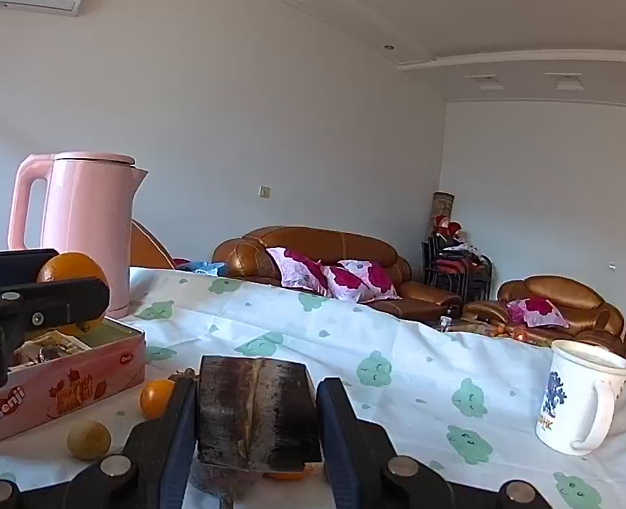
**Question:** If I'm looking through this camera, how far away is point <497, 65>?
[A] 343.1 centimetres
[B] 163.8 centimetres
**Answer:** [A] 343.1 centimetres

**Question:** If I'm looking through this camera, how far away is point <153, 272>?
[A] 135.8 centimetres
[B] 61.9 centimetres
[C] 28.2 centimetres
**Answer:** [B] 61.9 centimetres

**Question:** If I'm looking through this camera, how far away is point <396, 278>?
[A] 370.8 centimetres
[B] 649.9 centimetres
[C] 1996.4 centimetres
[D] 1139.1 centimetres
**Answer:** [A] 370.8 centimetres

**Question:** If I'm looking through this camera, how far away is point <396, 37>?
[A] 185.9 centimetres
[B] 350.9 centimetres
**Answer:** [B] 350.9 centimetres

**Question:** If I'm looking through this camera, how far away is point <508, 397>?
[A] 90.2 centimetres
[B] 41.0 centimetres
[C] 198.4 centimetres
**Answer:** [B] 41.0 centimetres

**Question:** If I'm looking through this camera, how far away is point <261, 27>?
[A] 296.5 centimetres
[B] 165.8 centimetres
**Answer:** [A] 296.5 centimetres

